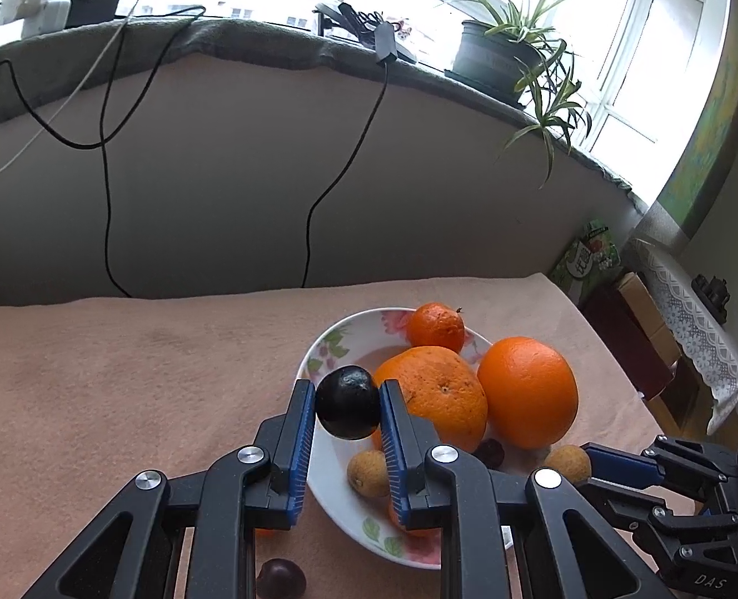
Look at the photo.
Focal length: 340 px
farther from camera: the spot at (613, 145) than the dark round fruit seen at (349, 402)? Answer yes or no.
Yes
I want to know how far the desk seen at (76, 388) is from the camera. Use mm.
145 millimeters from the camera.
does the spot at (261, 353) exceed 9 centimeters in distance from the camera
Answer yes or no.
Yes
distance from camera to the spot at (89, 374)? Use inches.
Around 6.1 inches.
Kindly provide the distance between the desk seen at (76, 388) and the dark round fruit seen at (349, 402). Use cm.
It comes to 17.4 centimeters.
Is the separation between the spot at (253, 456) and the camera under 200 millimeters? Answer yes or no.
Yes
